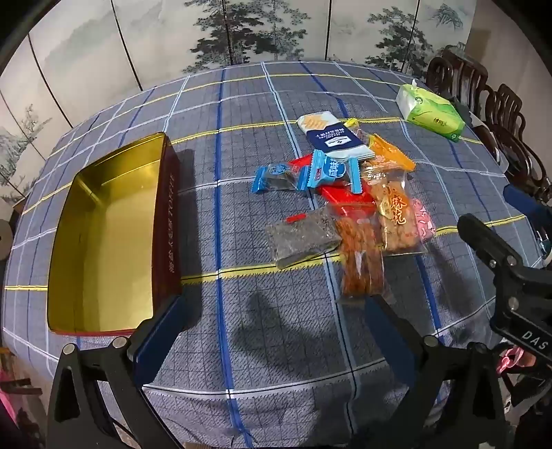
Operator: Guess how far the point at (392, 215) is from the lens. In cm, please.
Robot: 18.6 cm
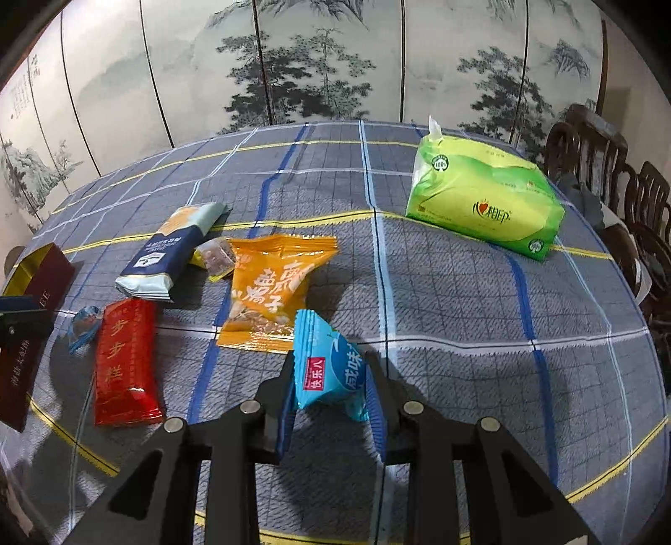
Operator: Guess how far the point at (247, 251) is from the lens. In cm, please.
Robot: 14.6 cm
